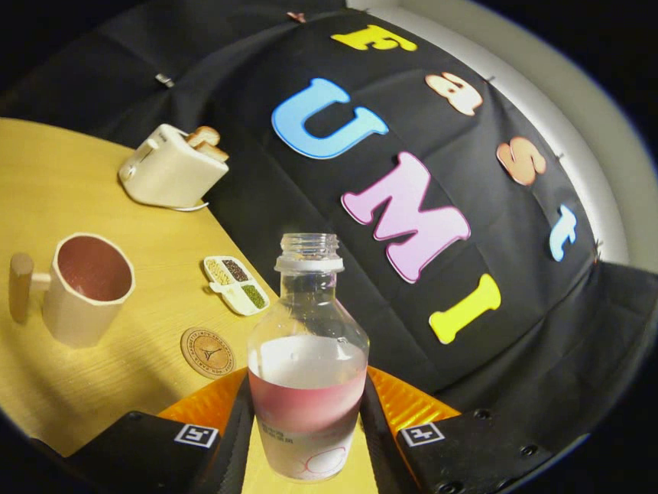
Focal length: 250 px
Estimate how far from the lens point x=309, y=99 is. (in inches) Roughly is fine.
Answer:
Point x=309, y=99 sits about 26 inches away.
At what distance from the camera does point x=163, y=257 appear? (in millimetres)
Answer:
365 millimetres, roughly.
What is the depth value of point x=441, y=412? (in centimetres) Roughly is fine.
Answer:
That's 7 centimetres.
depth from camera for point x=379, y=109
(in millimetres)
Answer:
670 millimetres or so.
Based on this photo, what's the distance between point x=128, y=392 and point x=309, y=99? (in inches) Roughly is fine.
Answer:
I'd say 35 inches.
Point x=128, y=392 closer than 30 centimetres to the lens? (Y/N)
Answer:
Y
